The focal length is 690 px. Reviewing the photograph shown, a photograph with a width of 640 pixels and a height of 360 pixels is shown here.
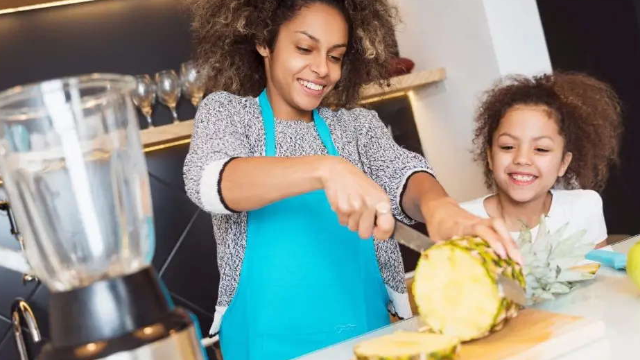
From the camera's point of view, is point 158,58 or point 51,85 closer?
point 51,85

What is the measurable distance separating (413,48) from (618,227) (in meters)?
1.04

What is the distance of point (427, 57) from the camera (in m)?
2.62

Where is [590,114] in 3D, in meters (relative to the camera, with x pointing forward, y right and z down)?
(2.01, 0.79, -0.19)

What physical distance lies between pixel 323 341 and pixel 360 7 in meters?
0.70

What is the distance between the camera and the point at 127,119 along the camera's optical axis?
0.59 metres

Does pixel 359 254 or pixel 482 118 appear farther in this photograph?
pixel 482 118

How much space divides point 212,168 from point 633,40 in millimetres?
1941

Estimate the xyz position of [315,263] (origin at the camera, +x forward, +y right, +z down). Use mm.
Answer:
(1320, -8, 161)

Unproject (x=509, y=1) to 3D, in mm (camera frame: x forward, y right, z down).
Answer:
(2296, 635, -598)

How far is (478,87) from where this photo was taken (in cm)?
237

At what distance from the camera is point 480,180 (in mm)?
2429

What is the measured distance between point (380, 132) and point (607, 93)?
1.18 m

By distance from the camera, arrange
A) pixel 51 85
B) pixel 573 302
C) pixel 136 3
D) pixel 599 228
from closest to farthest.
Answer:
1. pixel 51 85
2. pixel 573 302
3. pixel 599 228
4. pixel 136 3

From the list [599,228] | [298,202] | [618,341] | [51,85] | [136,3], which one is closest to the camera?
[51,85]

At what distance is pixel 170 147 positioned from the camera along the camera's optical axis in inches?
95.2

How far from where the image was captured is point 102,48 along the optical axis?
2368mm

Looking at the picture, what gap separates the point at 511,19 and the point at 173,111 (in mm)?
1166

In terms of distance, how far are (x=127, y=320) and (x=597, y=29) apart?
7.93 ft

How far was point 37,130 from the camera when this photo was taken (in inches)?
21.4

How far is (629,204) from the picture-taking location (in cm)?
261

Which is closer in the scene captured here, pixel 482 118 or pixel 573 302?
pixel 573 302

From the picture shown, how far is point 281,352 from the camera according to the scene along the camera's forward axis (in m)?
1.26
